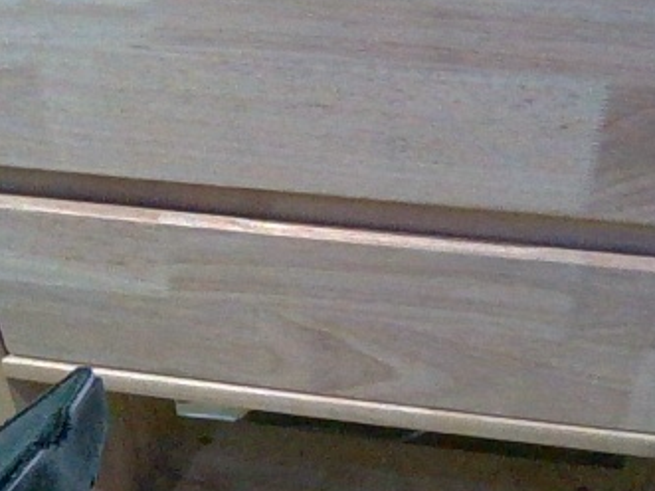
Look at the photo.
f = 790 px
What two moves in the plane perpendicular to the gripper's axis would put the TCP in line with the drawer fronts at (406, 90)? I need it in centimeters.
Move 2.4 centimeters right and 7.0 centimeters down.
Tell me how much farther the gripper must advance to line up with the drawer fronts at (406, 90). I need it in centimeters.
Something like 32.0 centimeters.
